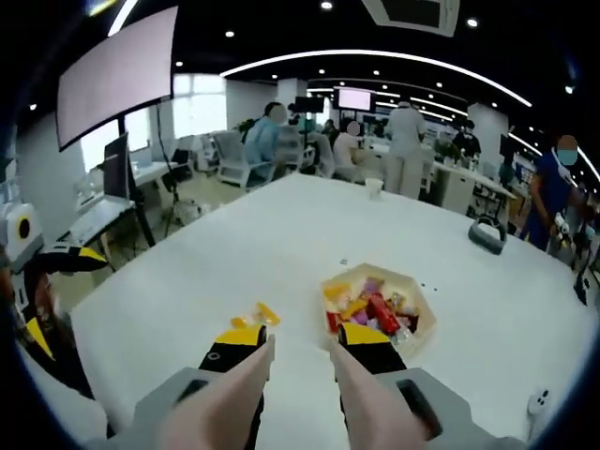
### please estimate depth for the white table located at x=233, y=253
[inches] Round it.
18 in

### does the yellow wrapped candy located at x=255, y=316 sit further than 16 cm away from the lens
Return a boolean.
true

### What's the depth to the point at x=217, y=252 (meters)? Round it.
0.47 m

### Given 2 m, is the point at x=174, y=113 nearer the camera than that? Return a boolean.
false

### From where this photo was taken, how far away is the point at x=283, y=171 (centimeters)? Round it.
237 cm

